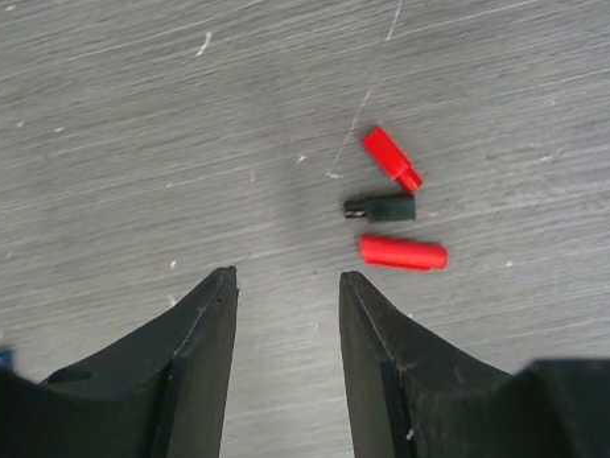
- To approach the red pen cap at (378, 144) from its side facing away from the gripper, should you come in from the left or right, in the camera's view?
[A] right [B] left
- A
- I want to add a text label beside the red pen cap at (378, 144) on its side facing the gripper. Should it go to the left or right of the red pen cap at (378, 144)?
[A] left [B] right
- A
